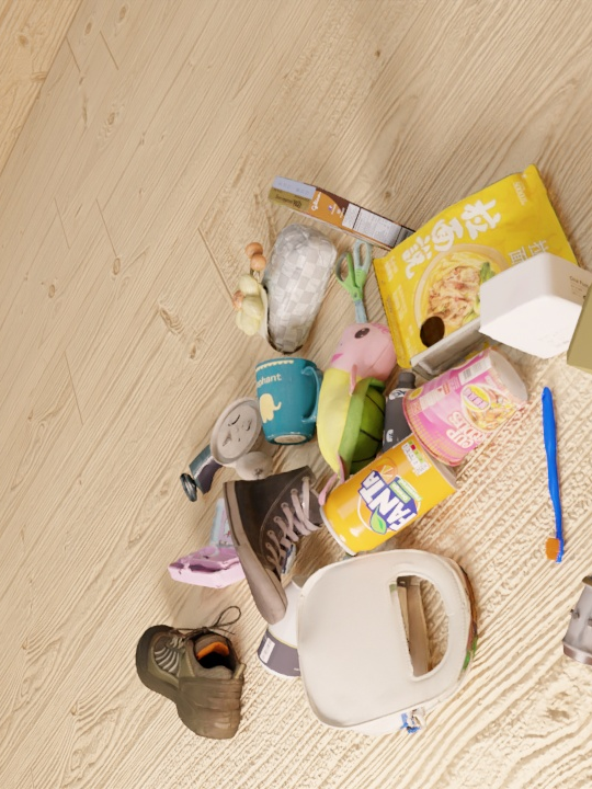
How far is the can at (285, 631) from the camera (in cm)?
123.1
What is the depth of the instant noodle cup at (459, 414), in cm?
106.7
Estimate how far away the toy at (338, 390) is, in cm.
122.1
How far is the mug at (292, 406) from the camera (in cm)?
133.9
